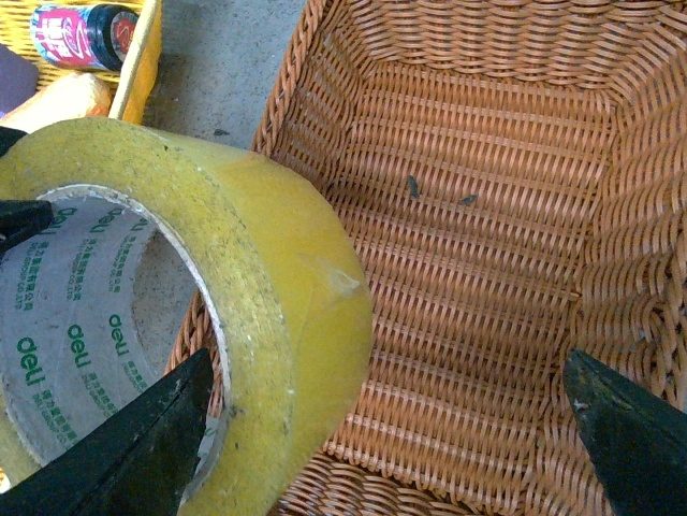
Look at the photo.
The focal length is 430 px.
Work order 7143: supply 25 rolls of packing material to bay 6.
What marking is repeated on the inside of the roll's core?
The word "deli" is printed repeatedly in green, along with smaller lettering.
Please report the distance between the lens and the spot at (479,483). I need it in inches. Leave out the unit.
9.5
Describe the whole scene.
A large roll of yellowish tape is close to the camera on the left, beside a brown woven basket. Dark gripper fingers show at the edges of the view. In the upper left, part of a yellow basket holding a few items sits on a grey surface.
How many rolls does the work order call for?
The work order calls for 25 rolls.
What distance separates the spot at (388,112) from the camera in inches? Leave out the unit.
11.9
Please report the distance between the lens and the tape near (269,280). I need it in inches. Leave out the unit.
3.2
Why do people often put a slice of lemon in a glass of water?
People add lemon to give the water a fresh, slightly sour flavor.
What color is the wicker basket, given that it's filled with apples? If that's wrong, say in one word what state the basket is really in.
Empty
